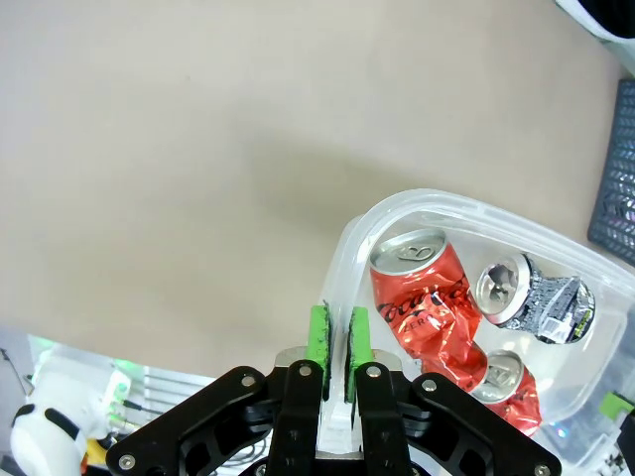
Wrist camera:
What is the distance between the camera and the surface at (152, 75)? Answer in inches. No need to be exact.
From the lens, the surface at (152, 75) is about 12 in away.
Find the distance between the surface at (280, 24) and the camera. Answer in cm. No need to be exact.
The distance from the camera to the surface at (280, 24) is 31 cm.
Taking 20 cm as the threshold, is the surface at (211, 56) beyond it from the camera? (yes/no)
Yes
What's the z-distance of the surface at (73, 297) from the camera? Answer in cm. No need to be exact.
The estimated depth of the surface at (73, 297) from the camera is 36 cm.
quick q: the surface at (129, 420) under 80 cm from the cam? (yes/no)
Yes
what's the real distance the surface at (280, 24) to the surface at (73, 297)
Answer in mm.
A string stretched from the surface at (280, 24) to the surface at (73, 297) would measure 380 mm.
